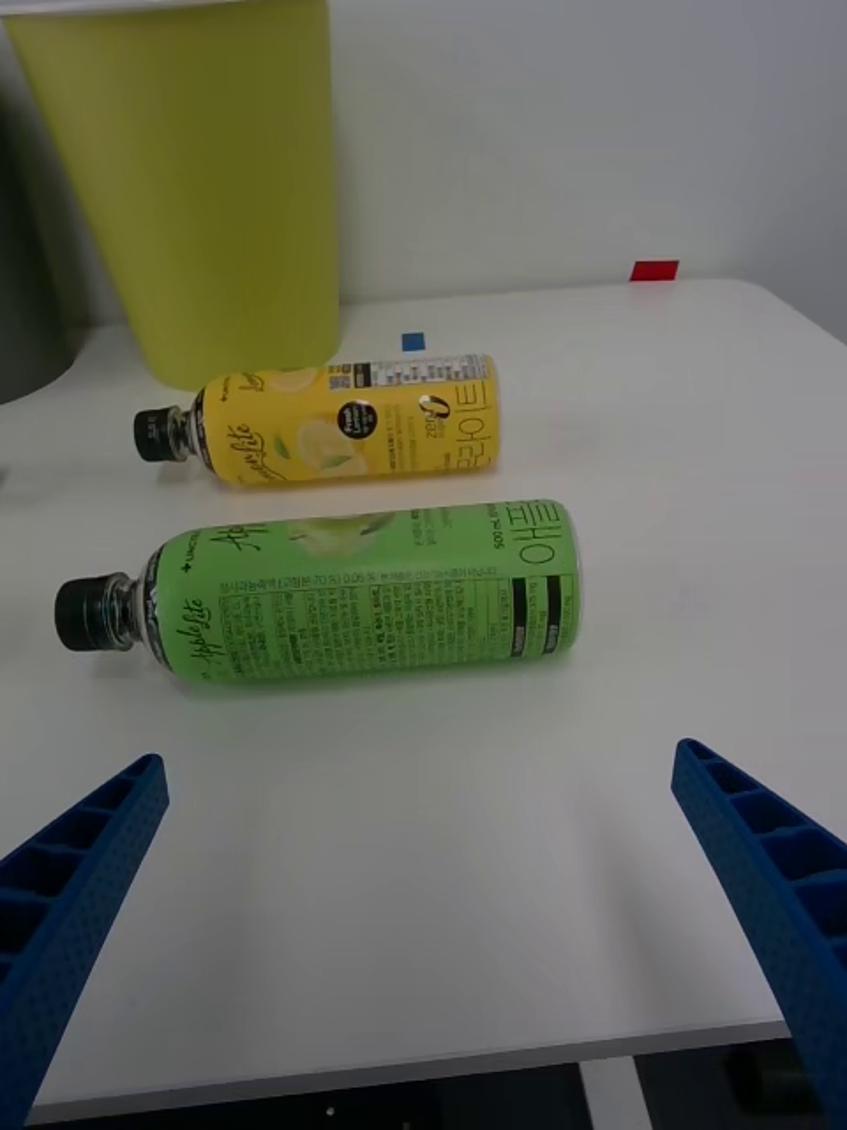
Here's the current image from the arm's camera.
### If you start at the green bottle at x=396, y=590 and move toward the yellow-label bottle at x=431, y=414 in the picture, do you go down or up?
up

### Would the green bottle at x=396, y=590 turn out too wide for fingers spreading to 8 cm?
no

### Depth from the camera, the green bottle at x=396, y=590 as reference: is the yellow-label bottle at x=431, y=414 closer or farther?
farther

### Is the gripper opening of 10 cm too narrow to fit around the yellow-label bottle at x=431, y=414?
no

